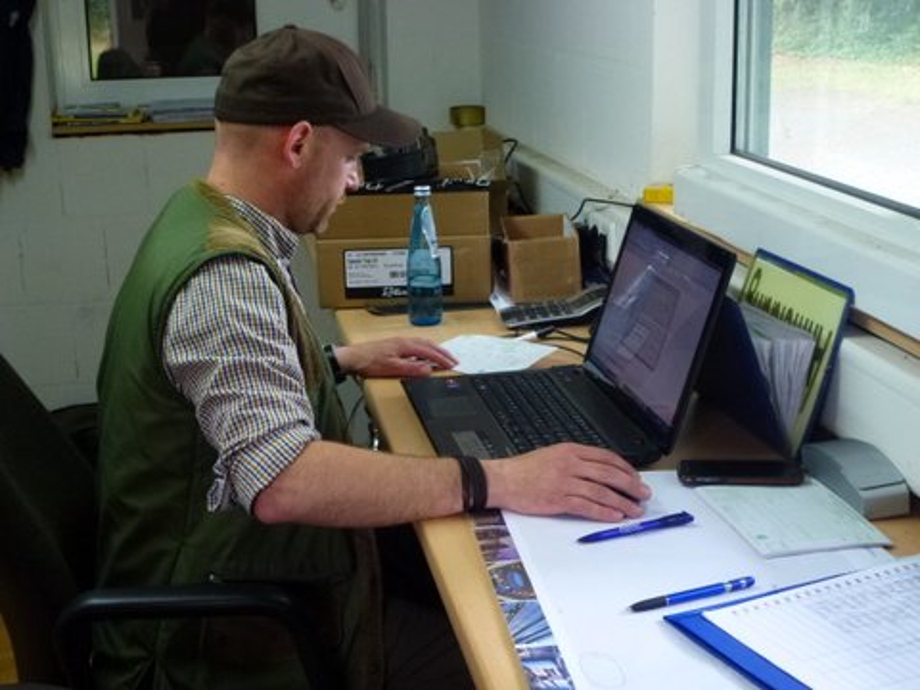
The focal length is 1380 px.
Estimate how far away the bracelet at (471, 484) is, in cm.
152.6
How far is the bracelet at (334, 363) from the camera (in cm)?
202.2
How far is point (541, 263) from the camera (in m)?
2.492
